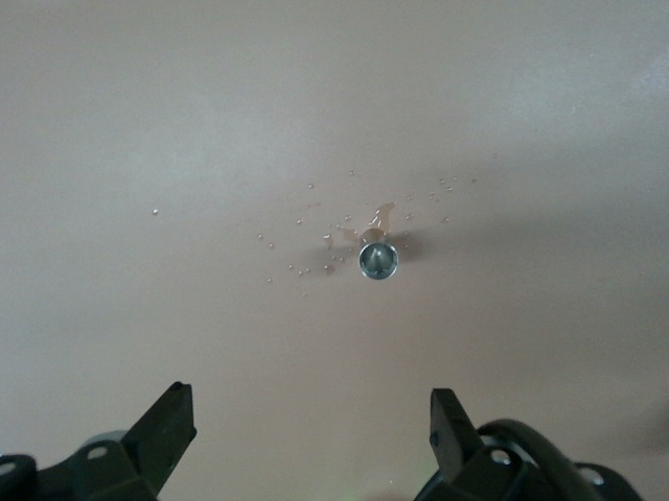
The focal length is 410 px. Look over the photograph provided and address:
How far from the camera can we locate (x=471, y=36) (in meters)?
0.53

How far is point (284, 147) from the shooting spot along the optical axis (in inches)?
22.59

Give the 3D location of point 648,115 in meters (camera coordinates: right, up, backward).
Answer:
(0.425, 0.191, -0.549)

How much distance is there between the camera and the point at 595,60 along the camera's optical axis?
0.54 meters

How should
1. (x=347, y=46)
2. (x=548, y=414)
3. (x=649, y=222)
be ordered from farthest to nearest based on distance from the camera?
(x=548, y=414) > (x=649, y=222) > (x=347, y=46)

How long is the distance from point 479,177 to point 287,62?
0.31 meters

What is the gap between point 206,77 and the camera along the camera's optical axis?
556 mm

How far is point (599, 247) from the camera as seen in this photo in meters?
0.59

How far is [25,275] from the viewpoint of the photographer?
63.0 centimetres

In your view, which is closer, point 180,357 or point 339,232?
point 339,232

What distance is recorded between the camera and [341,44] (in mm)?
541

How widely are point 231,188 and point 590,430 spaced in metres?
0.69

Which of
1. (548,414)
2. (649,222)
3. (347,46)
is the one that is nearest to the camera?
(347,46)

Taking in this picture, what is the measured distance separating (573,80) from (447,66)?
0.17 metres

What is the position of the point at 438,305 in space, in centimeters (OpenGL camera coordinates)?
(15.4, -7.7, -62.0)

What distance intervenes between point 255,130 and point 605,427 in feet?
2.38

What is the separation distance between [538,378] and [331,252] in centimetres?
38.9

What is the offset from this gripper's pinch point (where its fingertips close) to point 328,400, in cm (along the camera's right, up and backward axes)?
(-0.4, -17.6, -49.9)

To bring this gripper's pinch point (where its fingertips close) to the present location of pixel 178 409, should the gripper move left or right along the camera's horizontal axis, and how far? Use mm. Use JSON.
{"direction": "left", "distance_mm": 44}

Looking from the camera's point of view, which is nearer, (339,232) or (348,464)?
(339,232)

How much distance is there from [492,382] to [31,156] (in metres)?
0.78

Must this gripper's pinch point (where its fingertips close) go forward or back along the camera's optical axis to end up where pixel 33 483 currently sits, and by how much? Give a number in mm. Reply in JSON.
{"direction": "back", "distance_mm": 65}

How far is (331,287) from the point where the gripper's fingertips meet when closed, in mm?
455

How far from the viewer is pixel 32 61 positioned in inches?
21.96

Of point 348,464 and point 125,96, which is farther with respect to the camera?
point 348,464

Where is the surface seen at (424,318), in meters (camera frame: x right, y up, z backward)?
(0.135, -0.099, -0.626)

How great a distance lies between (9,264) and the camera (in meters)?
0.63
